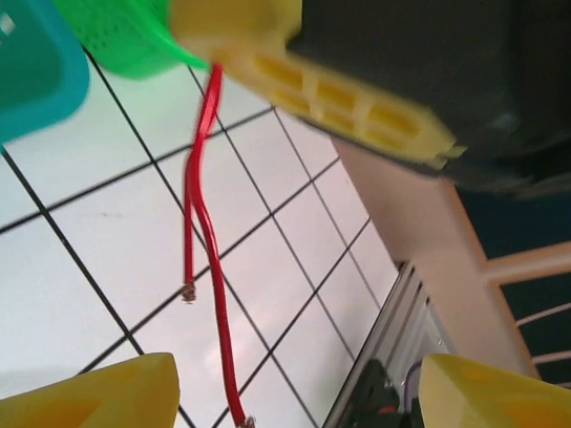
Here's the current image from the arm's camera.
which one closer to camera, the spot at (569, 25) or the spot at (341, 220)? spot at (569, 25)
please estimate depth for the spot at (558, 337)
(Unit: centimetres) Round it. 61
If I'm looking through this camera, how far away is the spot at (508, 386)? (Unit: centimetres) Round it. 7
